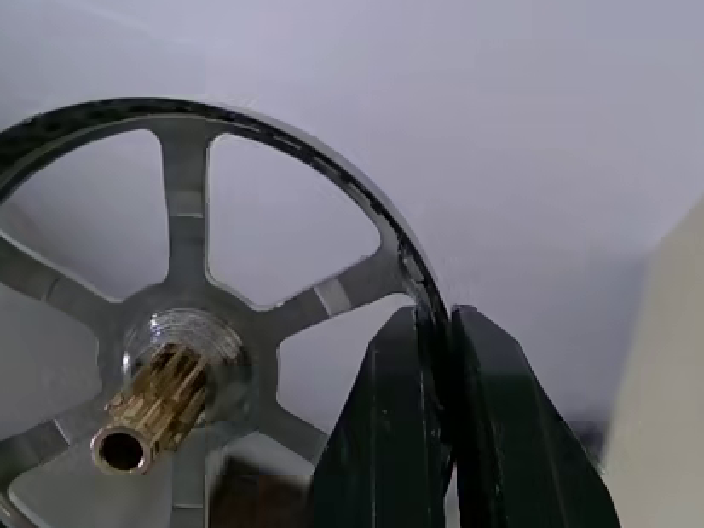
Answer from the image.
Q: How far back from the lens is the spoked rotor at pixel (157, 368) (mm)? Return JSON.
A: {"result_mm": 101}
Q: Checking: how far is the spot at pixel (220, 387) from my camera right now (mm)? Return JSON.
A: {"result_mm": 106}
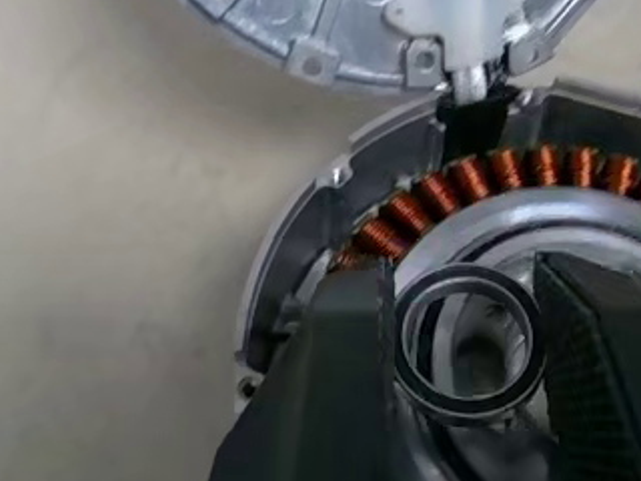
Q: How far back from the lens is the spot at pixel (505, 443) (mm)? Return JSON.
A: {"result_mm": 102}
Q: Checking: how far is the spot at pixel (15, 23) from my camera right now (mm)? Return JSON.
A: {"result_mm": 164}
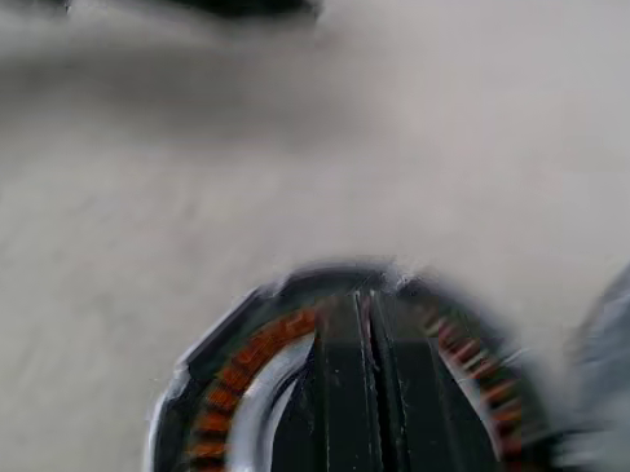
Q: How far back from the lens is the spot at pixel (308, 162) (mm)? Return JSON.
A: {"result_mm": 187}
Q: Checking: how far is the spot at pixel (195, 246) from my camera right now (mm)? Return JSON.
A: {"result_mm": 169}
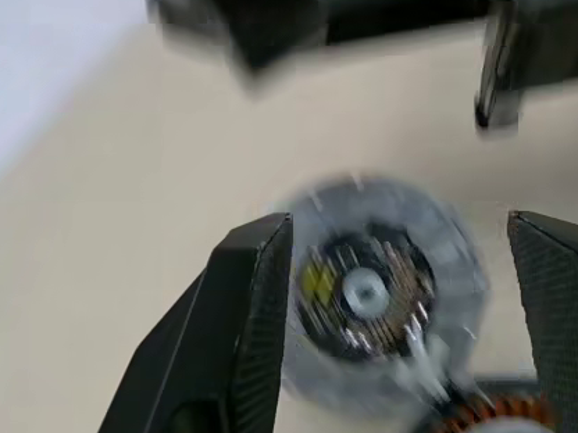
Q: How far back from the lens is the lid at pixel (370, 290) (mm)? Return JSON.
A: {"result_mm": 178}
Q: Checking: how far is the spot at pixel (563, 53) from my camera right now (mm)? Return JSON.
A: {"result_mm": 97}
